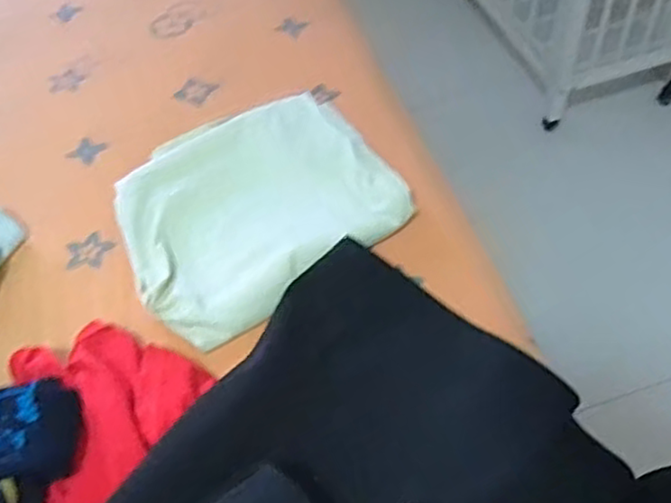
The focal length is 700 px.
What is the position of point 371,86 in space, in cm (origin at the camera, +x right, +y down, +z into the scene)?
(4.5, -20.9, 88.0)

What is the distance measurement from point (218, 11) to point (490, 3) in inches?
32.71

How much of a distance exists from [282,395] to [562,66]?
1.078 m

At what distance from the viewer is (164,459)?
0.513 m

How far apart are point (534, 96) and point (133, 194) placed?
103.8 centimetres

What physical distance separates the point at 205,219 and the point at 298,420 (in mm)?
248

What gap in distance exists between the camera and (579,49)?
1.313m

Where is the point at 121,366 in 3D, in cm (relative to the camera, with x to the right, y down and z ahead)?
(-18.5, 9.9, 60.3)

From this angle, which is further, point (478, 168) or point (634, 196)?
point (478, 168)

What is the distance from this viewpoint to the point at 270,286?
67.1 cm

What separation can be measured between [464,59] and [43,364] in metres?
1.408

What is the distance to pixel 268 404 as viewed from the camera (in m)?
0.542

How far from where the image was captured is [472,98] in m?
1.732

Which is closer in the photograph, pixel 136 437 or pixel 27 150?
pixel 136 437

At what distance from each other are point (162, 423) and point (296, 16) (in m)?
0.618

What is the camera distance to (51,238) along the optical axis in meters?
0.744

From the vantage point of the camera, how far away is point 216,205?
70.7 cm

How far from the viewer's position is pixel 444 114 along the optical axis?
6.122 feet

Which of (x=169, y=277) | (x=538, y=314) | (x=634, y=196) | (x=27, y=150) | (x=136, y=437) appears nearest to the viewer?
(x=136, y=437)

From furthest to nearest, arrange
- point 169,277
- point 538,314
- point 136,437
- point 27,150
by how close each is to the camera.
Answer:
point 538,314
point 27,150
point 169,277
point 136,437

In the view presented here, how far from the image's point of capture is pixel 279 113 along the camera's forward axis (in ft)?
2.536

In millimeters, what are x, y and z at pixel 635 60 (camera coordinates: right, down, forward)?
(602, -383, 1401)
